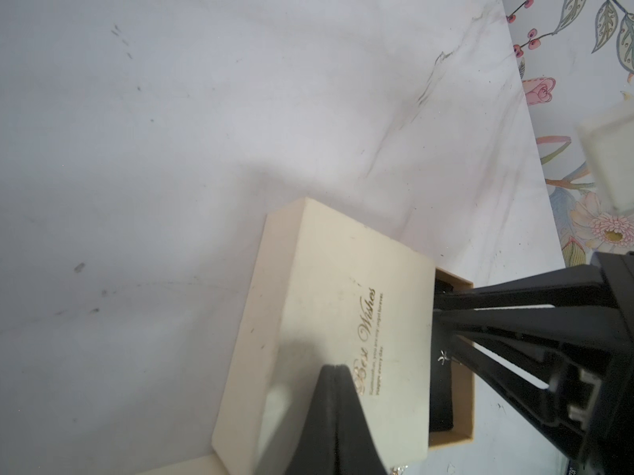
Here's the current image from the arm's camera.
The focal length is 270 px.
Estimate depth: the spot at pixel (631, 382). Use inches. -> 3.2 inches
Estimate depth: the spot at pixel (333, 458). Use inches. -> 2.4 inches
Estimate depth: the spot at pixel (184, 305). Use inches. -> 4.2 inches
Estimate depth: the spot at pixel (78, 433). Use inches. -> 3.4 inches
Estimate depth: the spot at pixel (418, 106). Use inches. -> 8.8 inches
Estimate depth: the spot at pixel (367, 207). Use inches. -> 6.7 inches
